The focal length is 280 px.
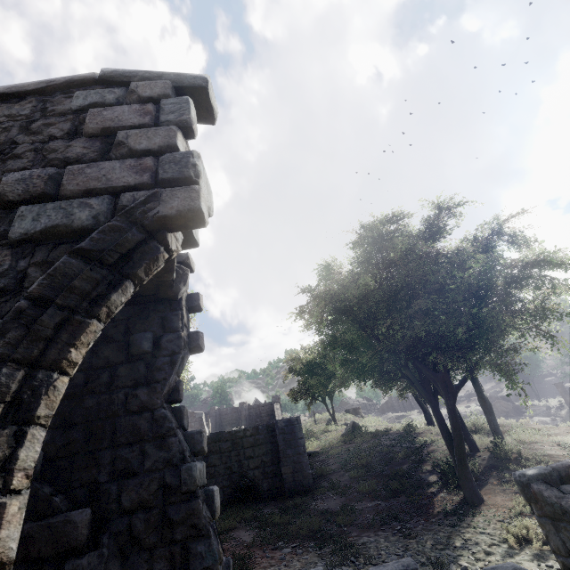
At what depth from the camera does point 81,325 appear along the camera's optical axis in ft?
6.07

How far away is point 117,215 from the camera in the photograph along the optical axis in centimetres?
203

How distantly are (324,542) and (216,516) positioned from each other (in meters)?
6.09

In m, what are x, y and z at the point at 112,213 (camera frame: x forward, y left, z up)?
(2.16, 1.31, 0.54)

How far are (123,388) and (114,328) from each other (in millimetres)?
1145

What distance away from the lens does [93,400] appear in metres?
4.54

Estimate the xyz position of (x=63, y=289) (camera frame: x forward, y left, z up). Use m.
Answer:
(1.81, 1.40, -0.03)

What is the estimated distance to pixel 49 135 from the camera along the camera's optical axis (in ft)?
8.82

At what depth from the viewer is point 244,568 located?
717 centimetres

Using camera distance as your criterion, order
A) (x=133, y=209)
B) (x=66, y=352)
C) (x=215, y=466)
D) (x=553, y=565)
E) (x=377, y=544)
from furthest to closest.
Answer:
(x=215, y=466) → (x=377, y=544) → (x=553, y=565) → (x=133, y=209) → (x=66, y=352)

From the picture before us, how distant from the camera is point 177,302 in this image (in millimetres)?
5375

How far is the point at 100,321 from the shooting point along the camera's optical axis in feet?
6.36

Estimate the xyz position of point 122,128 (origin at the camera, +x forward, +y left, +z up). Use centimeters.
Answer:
(266, 152, 146)

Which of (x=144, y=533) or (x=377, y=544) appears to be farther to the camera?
(x=377, y=544)

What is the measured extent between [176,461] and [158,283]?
9.04 ft

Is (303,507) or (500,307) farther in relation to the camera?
(303,507)

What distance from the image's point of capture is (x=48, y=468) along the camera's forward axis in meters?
4.09

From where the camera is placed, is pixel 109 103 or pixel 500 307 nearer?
pixel 109 103

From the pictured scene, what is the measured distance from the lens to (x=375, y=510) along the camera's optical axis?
9625 mm

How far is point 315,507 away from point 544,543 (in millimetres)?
7101

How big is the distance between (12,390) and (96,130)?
2296 mm

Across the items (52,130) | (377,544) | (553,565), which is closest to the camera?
(52,130)

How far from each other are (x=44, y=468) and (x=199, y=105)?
536cm
